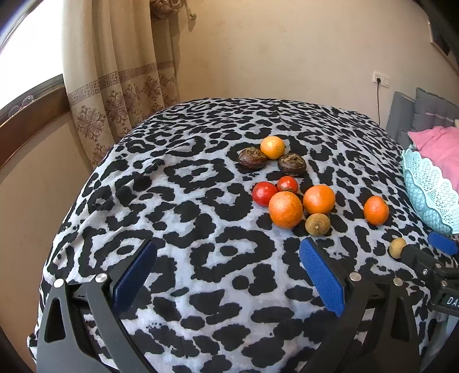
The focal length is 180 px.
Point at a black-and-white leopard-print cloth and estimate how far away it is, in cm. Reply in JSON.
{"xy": [228, 298], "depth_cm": 13.2}
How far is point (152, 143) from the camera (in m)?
0.31
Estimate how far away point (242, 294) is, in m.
0.14
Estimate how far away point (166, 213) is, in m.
0.21
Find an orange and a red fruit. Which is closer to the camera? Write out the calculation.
Orange: pixel (286, 209), depth ≈ 16.6 cm
Red fruit: pixel (263, 190), depth ≈ 19.8 cm
Depths: 16.6 < 19.8
Closer to the camera: orange
